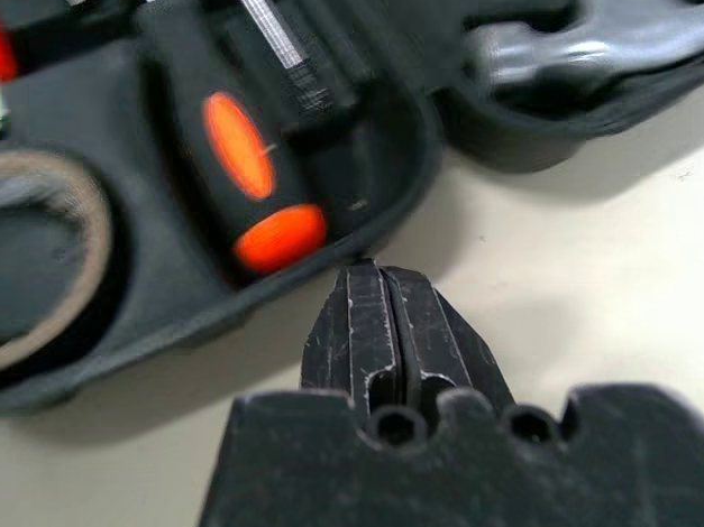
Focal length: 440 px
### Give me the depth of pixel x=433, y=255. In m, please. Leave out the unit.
0.130

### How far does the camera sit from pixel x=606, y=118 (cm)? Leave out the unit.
11.4

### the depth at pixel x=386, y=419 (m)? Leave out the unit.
0.063

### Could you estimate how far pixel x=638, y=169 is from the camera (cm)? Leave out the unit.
14.3

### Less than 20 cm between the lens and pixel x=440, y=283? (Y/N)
Y.

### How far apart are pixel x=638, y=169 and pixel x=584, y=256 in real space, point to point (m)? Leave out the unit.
0.037

